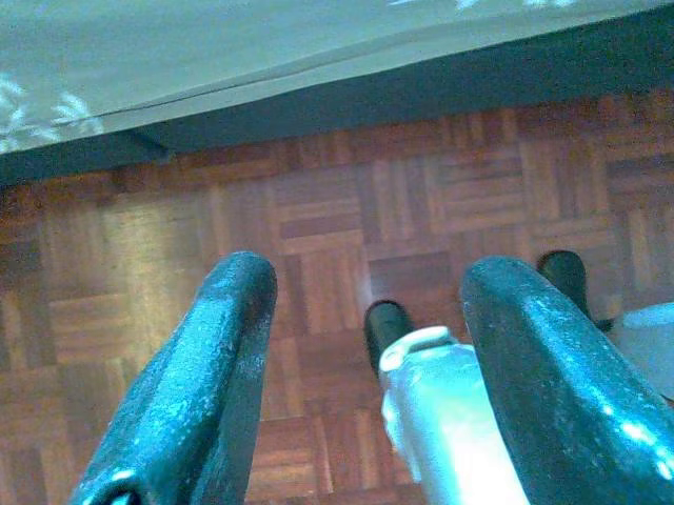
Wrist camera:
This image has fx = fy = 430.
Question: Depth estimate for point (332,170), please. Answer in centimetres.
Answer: 65.8 centimetres

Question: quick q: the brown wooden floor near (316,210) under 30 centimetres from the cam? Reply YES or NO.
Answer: NO

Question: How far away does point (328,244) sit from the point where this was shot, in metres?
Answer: 0.657 metres

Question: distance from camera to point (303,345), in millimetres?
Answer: 660 millimetres

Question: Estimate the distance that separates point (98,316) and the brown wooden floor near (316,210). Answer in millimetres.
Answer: 383 millimetres

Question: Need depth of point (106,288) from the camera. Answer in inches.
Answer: 26.5 inches

